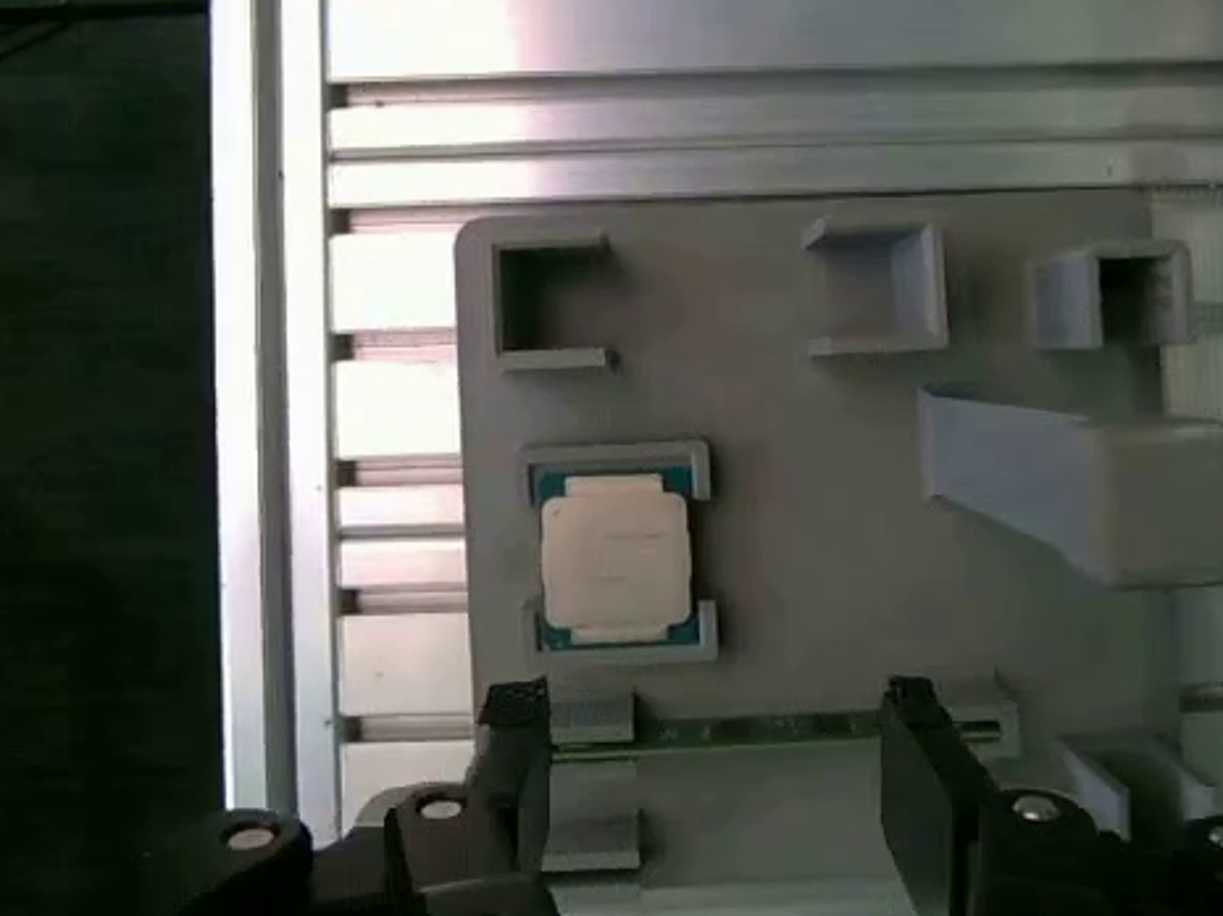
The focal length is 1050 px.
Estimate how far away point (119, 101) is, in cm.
118.8
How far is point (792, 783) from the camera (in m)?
0.32
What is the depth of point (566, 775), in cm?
31.6
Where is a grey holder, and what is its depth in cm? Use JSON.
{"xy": [1140, 501], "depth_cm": 18.3}
